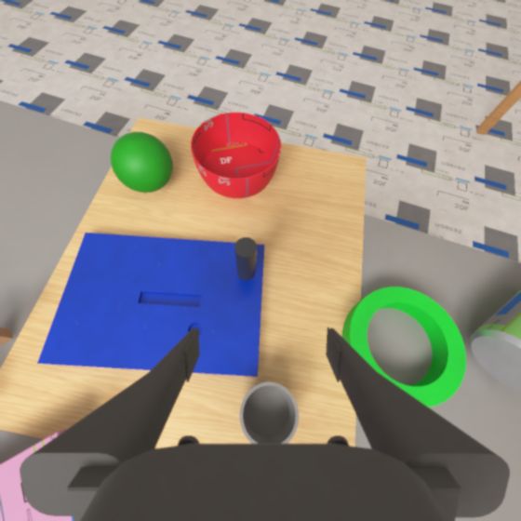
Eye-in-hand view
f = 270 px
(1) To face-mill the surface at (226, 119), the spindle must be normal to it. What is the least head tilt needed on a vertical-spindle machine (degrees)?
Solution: about 87°
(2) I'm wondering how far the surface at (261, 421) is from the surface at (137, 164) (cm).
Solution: about 27.9cm
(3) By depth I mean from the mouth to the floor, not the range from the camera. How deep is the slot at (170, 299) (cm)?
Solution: about 0.5cm
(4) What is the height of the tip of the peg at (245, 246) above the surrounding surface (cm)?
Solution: about 6.0cm
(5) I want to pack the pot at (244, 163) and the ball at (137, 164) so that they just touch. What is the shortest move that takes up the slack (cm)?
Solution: about 2.4cm
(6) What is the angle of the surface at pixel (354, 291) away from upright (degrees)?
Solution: about 90°
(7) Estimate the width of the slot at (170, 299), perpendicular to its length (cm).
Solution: about 1.2cm
